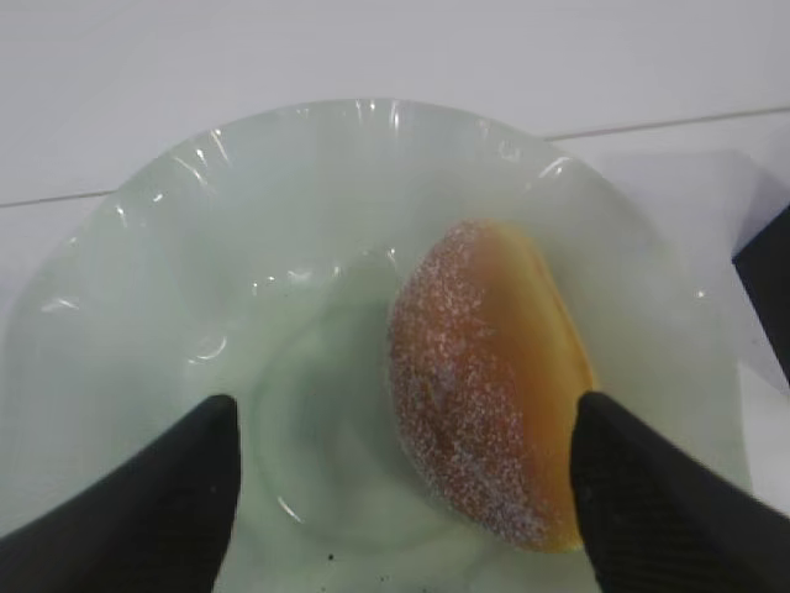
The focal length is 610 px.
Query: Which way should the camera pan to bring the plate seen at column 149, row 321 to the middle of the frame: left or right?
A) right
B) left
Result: B)
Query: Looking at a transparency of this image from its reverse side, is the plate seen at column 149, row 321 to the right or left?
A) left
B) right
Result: B)
